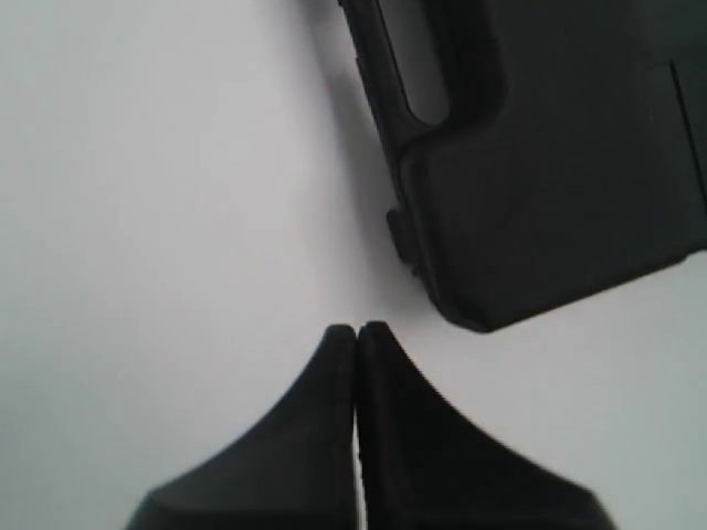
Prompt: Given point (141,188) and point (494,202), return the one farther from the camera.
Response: Point (141,188).

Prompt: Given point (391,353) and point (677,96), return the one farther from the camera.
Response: Point (677,96).

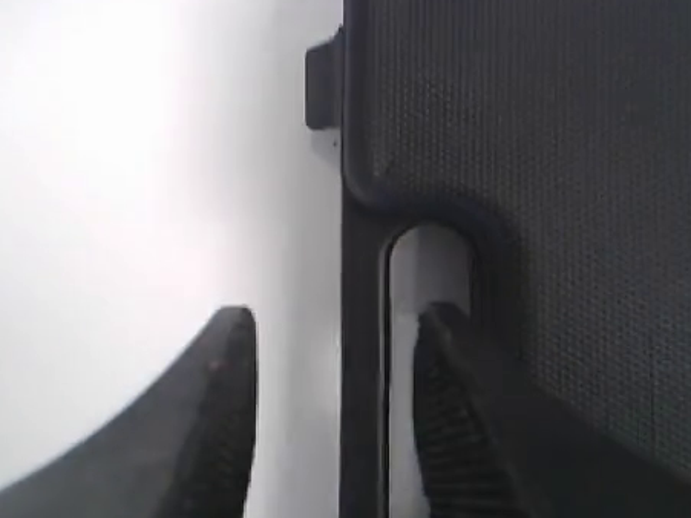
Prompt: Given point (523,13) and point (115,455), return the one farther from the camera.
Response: Point (523,13).

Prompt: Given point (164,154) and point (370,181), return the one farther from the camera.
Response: Point (164,154).

